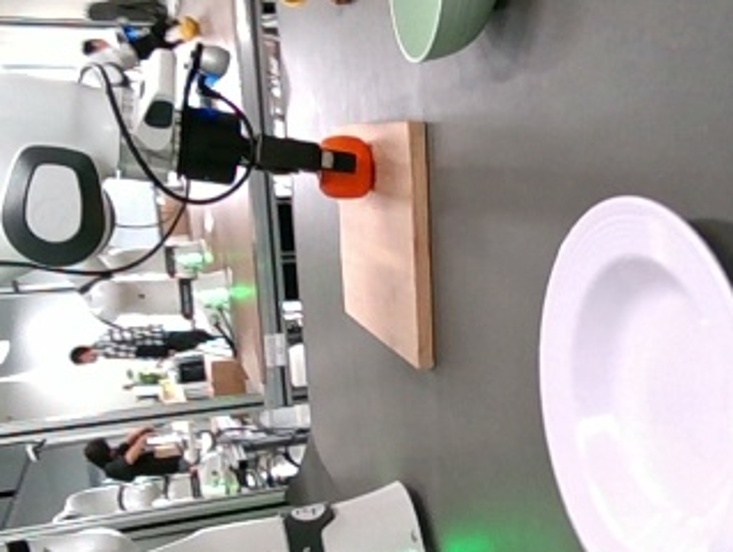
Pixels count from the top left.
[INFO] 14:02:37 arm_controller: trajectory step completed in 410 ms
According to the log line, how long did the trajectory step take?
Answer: 410 ms
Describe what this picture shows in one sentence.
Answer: A sideways view of a robot arm with its gripper at an orange object on a wooden board, on a grey table with a plate and a bowl, with people in the background.
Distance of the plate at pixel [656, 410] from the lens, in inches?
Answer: 18.4
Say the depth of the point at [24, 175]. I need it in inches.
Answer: 32.4
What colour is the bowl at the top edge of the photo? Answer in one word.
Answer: Green
